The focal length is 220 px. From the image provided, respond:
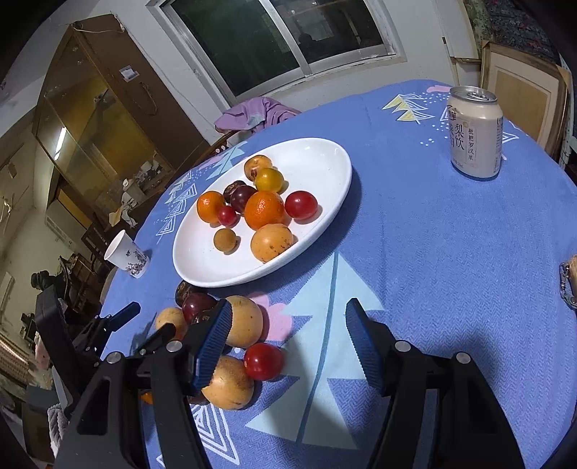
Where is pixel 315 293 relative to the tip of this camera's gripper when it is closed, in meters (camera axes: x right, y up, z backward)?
(0.021, -0.004, -0.055)

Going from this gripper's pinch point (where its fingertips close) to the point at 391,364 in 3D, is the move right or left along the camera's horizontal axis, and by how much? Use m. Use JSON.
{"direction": "right", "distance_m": 0.037}

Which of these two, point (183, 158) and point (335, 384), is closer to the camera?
point (335, 384)

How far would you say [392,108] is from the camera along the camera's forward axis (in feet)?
1.058

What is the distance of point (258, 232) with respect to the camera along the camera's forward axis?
205mm

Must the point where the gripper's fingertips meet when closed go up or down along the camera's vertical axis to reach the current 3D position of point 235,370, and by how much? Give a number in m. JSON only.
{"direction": "down", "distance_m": 0.055}

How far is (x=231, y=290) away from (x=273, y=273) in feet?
0.169

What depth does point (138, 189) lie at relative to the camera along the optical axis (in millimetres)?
1134

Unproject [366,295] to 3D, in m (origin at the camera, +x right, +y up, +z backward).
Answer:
(0.059, -0.038, -0.162)

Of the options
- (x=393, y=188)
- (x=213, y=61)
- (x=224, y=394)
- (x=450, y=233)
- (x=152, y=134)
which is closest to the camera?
(x=224, y=394)

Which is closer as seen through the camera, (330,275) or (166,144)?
(330,275)

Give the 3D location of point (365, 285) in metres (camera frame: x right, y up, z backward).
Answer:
(0.060, -0.031, -0.168)

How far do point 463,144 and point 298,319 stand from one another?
230mm

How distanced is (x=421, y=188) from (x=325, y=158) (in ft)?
0.433

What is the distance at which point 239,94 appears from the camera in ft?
3.985

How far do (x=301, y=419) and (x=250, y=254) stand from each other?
172 mm

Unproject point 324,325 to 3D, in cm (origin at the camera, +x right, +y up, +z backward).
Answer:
(2.7, -6.1, -16.3)

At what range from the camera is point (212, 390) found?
0.129 m

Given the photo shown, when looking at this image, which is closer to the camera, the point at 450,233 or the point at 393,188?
the point at 450,233

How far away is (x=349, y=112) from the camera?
1.231 feet

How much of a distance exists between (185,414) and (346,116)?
0.463 m

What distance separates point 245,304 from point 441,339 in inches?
5.89

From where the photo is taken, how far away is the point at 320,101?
108.8 centimetres

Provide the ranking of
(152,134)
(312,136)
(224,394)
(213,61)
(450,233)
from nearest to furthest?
(224,394)
(450,233)
(312,136)
(152,134)
(213,61)

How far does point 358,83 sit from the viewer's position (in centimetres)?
95.0

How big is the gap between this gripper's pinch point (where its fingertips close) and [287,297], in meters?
0.066

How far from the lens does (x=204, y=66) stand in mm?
1003
